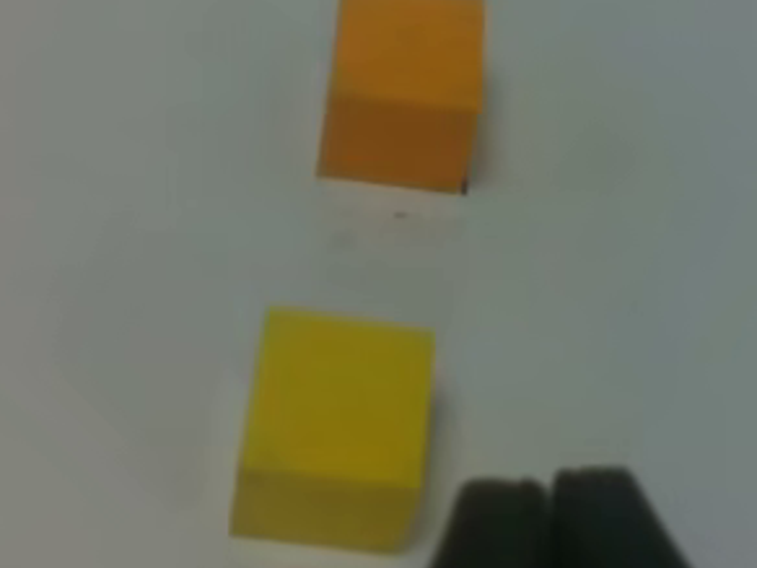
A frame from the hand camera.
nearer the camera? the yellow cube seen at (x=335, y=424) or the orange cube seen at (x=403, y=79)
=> The yellow cube is closest.
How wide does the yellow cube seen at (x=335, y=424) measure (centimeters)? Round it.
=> Just about 4 cm.
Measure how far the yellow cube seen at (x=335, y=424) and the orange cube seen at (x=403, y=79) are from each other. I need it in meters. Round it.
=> 0.10 m or so.
